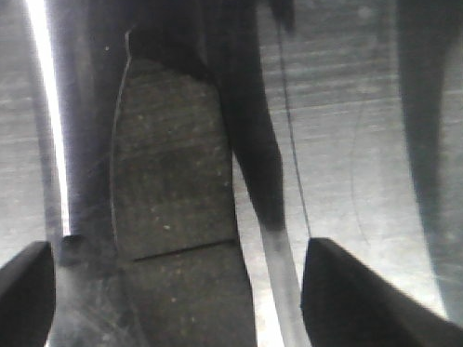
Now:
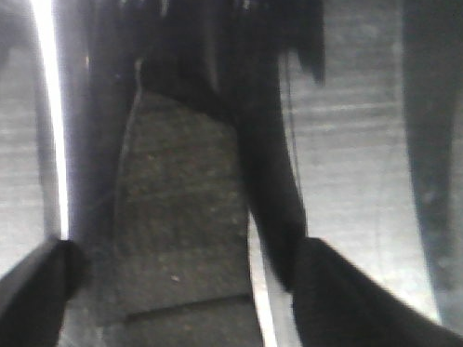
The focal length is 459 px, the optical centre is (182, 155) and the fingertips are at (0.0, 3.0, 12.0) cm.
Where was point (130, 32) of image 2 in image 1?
[119, 5]
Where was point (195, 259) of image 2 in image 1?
[184, 208]
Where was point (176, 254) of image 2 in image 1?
[167, 205]
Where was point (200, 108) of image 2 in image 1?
[184, 70]
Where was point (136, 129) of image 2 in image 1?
[126, 92]
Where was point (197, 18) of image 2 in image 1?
out of view
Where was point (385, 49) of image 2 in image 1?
[353, 14]
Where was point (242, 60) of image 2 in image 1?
[222, 28]
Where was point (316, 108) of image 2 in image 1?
[292, 69]
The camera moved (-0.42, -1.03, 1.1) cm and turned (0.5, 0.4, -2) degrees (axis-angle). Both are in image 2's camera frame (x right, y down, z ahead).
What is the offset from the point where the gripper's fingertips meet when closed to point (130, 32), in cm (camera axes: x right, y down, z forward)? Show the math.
In image 1: (119, 5)
Lens distortion: small
Corrected for the turn = (119, 5) rotated by (-0.5, -0.4, 2) degrees = (121, 7)
Disparity in y = 7 - 32 = -25 px
Pixels from centre = 7 - 155 = -148 px
Depth = (focal length * move down - pixels from centre * move ahead) / disparity = (459 * (-1.03) - (-148) * 1.1) / (-25) = (-472.77 - (-162.8)) / (-25) = -309.97 / (-25) = 12.4 cm
Right of the camera = (x - centre x) * depth / focal length = (130 - 182) * 12.4 / 459 = -1.4 cm
Down from the camera = (y - centre y) * depth / focal length = (32 - 155) * 12.4 / 459 = -3.3 cm
Offset = (right, down, depth) - fingertips = (-1.4, -3.3, 12.4) - (0.0, 3.0, 12.0) = (-1.4, -6.3, 0.4) cm
Between the fingers? no
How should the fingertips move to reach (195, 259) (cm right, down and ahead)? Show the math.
In image 1: (184, 208)
Lens distortion: small
Corrected for the turn = (184, 208) rotated by (-0.5, -0.4, 2) degrees = (179, 212)
Disparity in y = 212 - 259 = -47 px
Pixels from centre = 212 - 155 = 57 px
Depth = (focal length * move down - pixels from centre * move ahead) / disparity = (459 * (-1.03) - 57 * 1.1) / (-47) = (-472.77 - 62.7) / (-47) = -535.47 / (-47) = 11.4 cm
Right of the camera = (x - centre x) * depth / focal length = (195 - 182) * 11.4 / 459 = 0.3 cm
Down from the camera = (y - centre y) * depth / focal length = (259 - 155) * 11.4 / 459 = 2.6 cm
Offset = (right, down, depth) - fingertips = (0.3, 2.6, 11.4) - (0.0, 3.0, 12.0) = (0.3, -0.4, -0.6) cm
Between the fingers? yes
